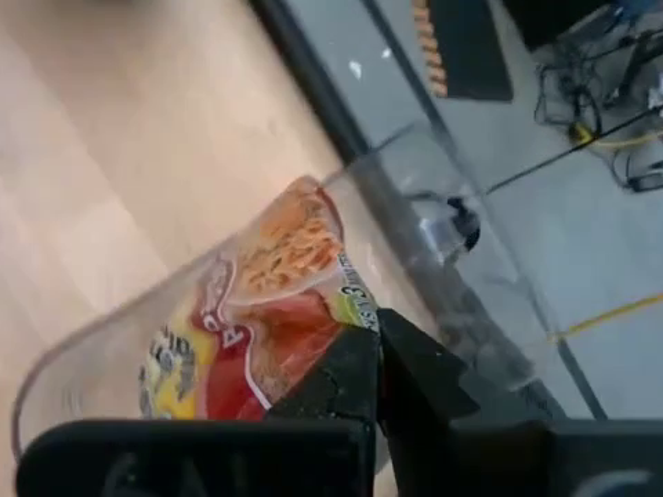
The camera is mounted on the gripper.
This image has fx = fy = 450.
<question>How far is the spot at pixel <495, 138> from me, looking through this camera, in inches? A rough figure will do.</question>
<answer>72</answer>
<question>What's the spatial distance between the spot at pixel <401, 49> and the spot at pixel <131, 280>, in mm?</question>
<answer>1627</answer>
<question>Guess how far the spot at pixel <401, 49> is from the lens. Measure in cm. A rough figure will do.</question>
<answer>165</answer>
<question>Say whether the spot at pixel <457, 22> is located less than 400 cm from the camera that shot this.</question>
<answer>Yes.</answer>
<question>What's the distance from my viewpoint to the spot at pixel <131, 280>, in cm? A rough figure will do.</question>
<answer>26</answer>
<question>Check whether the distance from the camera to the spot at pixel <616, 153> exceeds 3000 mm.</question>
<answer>No.</answer>
